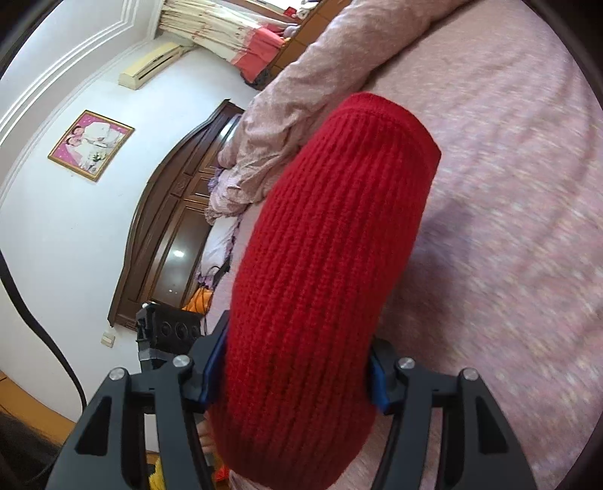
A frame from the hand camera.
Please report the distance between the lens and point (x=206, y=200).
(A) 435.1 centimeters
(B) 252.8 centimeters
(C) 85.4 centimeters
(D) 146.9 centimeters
(D)

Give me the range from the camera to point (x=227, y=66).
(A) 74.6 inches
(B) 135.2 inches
(A)

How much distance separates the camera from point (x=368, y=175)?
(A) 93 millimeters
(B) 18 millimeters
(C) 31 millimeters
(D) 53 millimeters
(A)

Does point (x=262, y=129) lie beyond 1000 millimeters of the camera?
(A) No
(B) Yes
(A)

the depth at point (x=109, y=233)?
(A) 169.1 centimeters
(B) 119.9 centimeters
(B)

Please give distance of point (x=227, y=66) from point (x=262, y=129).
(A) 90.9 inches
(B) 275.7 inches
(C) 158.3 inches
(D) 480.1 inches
(A)

